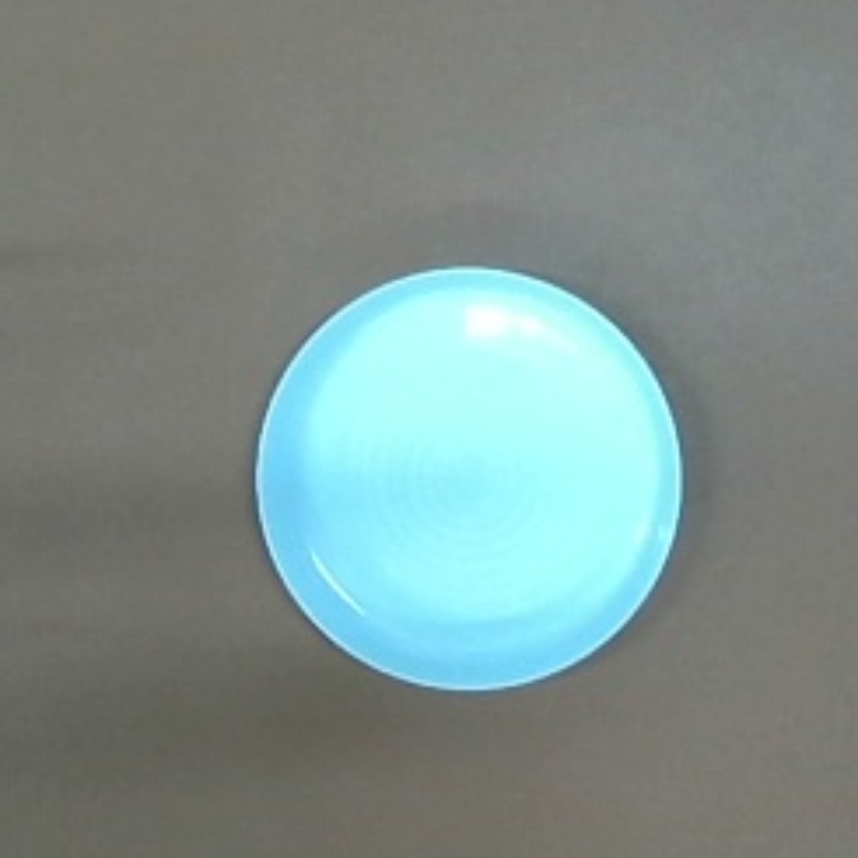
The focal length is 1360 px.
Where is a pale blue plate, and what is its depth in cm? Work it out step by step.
Position in the image: (471, 488)
Endpoints: (257, 479), (681, 479)
Size in the image = 681 - 257 = 424 px
Physical size ~ 18.5 cm
Depth = focal length * physical size / size in the image = 1360 * 18.5 / 424 = 59.3 cm
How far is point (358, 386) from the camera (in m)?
0.595
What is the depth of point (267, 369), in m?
0.597
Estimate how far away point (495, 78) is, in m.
0.580
